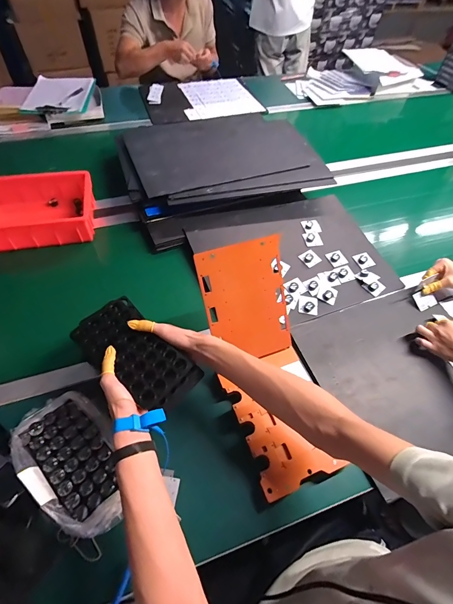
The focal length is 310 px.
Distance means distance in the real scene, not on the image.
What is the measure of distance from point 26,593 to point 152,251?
0.668 metres

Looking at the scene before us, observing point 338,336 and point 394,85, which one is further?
point 394,85

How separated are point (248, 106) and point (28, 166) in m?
0.896

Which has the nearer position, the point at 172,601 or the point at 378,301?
the point at 172,601

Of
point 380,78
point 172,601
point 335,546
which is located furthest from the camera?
point 380,78

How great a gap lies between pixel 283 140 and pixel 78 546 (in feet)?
3.533

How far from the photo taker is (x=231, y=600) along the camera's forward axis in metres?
0.579

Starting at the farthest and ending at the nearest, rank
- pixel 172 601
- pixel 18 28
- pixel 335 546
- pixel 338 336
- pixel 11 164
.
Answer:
pixel 18 28, pixel 11 164, pixel 338 336, pixel 335 546, pixel 172 601

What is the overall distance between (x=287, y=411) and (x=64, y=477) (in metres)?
0.373

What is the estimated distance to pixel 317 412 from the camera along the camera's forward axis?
438mm

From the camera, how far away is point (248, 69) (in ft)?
7.732

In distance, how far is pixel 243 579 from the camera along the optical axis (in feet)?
1.970

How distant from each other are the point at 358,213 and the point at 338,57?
4.408ft

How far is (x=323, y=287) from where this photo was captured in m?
0.759

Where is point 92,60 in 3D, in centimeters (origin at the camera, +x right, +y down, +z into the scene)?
(-87.8, -158.8, 204.0)

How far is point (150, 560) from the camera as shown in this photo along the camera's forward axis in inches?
14.20

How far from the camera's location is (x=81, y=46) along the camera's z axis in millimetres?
1980

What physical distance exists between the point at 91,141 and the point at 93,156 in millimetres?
55

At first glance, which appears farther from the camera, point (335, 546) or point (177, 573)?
point (335, 546)

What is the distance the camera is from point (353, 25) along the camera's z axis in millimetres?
1949

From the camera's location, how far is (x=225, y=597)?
1.908 feet

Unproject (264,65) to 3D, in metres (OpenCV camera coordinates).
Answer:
(0.227, -1.416, 1.855)

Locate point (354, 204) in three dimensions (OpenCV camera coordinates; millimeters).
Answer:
(564, -428, 1363)
